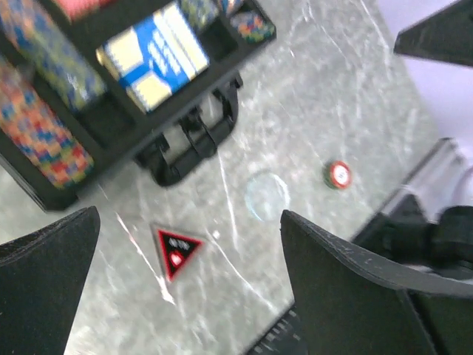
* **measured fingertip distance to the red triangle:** 0.206m
